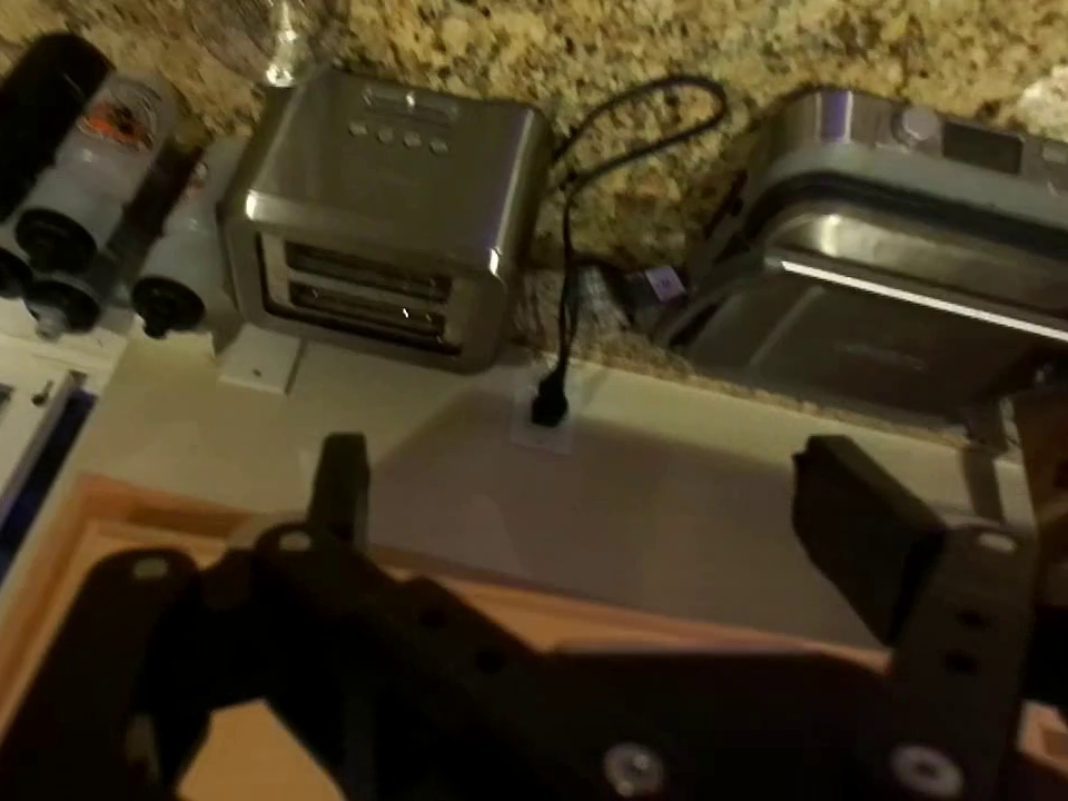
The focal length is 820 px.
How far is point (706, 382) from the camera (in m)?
0.886
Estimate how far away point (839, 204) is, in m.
0.635
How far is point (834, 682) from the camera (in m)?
0.092
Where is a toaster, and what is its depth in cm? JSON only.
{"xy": [382, 198], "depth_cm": 66.5}
